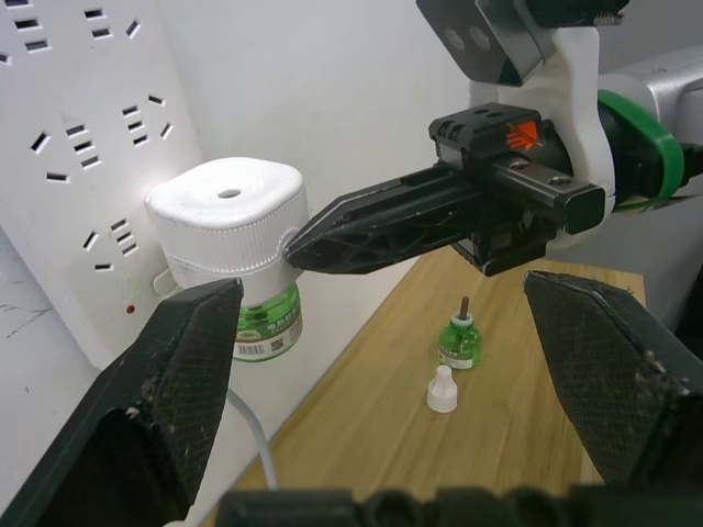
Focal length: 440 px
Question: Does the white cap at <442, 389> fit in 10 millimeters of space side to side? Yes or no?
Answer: No

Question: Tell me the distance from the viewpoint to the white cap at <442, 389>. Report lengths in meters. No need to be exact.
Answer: Approximately 0.39 meters

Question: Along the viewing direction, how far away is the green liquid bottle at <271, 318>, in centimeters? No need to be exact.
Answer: Approximately 17 centimeters

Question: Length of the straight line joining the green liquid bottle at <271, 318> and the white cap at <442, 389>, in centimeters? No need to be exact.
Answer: Approximately 26 centimeters

